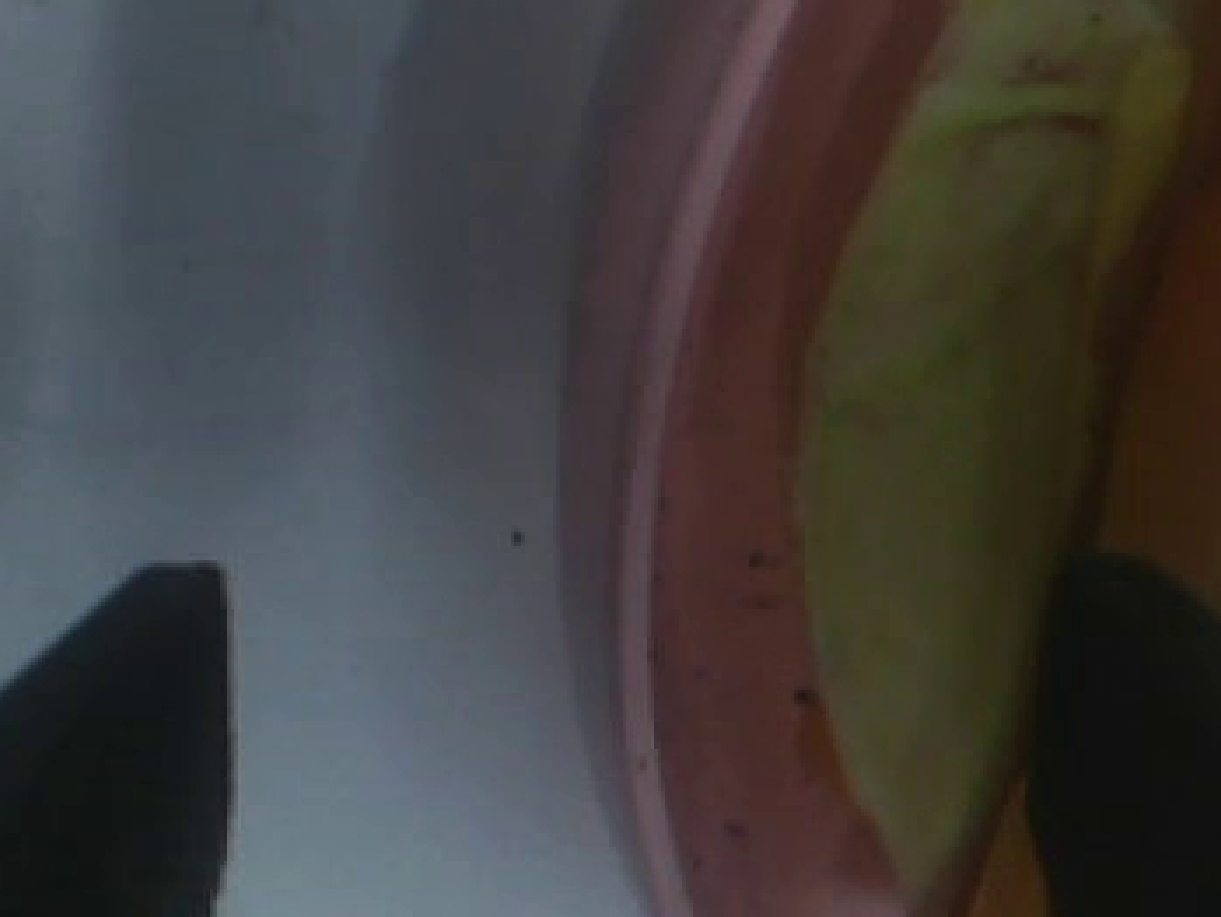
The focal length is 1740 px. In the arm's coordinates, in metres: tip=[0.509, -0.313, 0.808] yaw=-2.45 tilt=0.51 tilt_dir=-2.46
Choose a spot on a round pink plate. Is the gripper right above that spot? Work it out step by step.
Round pink plate: at (725, 372)
Going straight down, the gripper lands at: (362, 397)
Error right in the image ~ 0.032 m
Error up in the image ~ 0.001 m
Image right, in the arm's axes = (cos(yaw), sin(yaw)) = (cos(-2.45), sin(-2.45)) = (-0.770, -0.638)
Image up, in the arm's axes = (-sin(yaw), cos(yaw)) = (0.638, -0.770)
Move = error right * image right + error up * image up = 0.032 * (-0.770, -0.638) + 0.001 * (0.638, -0.770) = (-0.024, -0.021) m
Target = tip + move = (0.509, -0.313) + (-0.024, -0.021) = (0.485, -0.334) m
Length of the move = sqrt((-0.024)**2 + (-0.021)**2) = 0.032 m
Lined up (within 0.02 m)? 0.032 >= 0.02, so no
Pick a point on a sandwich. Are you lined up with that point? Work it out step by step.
Sandwich: at (988, 341)
Going straight down, the gripper lands at: (362, 397)
Error right in the image ~ 0.052 m
Error up in the image ~ 0.005 m
Image right, in the arm's axes = (cos(yaw), sin(yaw)) = (cos(-2.45), sin(-2.45)) = (-0.770, -0.638)
Image up, in the arm's axes = (-sin(yaw), cos(yaw)) = (0.638, -0.770)
Move = error right * image right + error up * image up = 0.052 * (-0.770, -0.638) + 0.005 * (0.638, -0.770) = (-0.037, -0.037) m
Target = tip + move = (0.509, -0.313) + (-0.037, -0.037) = (0.472, -0.350) m
Length of the move = sqrt((-0.037)**2 + (-0.037)**2) = 0.052 m
Lined up (within 0.02 m)? 0.052 >= 0.02, so no
